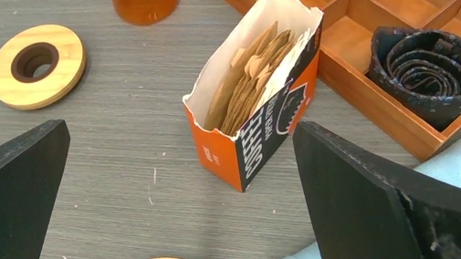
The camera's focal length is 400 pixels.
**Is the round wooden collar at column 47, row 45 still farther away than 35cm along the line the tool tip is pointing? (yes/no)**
no

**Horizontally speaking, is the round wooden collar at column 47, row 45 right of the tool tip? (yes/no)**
no

